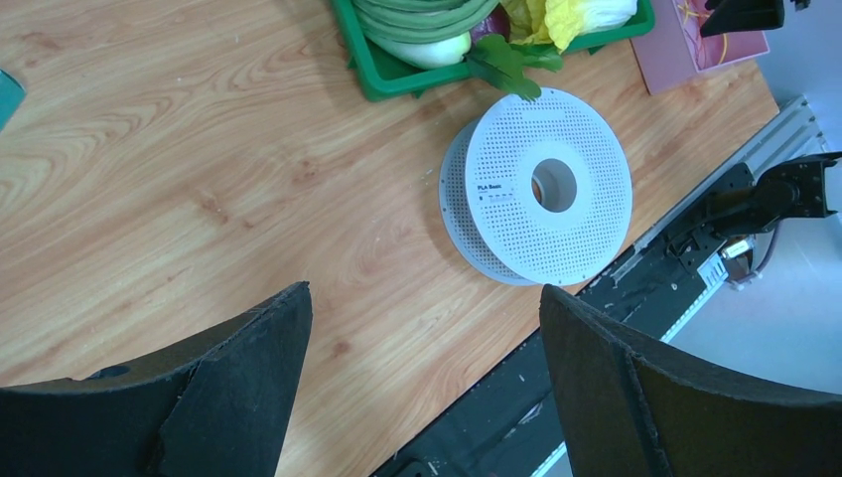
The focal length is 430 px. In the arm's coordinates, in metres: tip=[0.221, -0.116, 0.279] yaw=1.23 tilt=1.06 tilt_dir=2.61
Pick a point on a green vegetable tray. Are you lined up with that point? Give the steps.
Green vegetable tray: pixel (404, 81)
Spot straight below the gripper: (330, 296)
Gap right in the picture ≈ 0.050 m
Gap up in the picture ≈ 0.189 m
Picture right, in the arm's axes = (cos(yaw), sin(yaw)) = (cos(1.23), sin(1.23)) = (0.334, 0.942)
Picture up, in the arm's axes = (-sin(yaw), cos(yaw)) = (-0.942, 0.334)
Move = gap right * picture right + gap up * picture up = 0.050 * (0.334, 0.942) + 0.189 * (-0.942, 0.334) = (-0.161, 0.110) m
Target = tip + move = (0.221, -0.116) + (-0.161, 0.110) = (0.060, -0.006) m
Length of the move = sqrt((-0.161)^2 + 0.110^2) = 0.195 m
Lined up (within 0.02 m)? 0.195 >= 0.02, so no
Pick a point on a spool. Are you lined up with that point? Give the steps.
Spool: pixel (556, 159)
Spot straight below the gripper: (330, 296)
Gap right in the picture ≈ 0.211 m
Gap up in the picture ≈ 0.140 m
Picture right, in the arm's axes = (cos(yaw), sin(yaw)) = (cos(1.23), sin(1.23)) = (0.334, 0.942)
Picture up, in the arm's axes = (-sin(yaw), cos(yaw)) = (-0.942, 0.334)
Move = gap right * picture right + gap up * picture up = 0.211 * (0.334, 0.942) + 0.140 * (-0.942, 0.334) = (-0.061, 0.246) m
Target = tip + move = (0.221, -0.116) + (-0.061, 0.246) = (0.160, 0.130) m
Length of the move = sqrt((-0.061)^2 + 0.246^2) = 0.253 m
Lined up (within 0.02 m)? 0.253 >= 0.02, so no
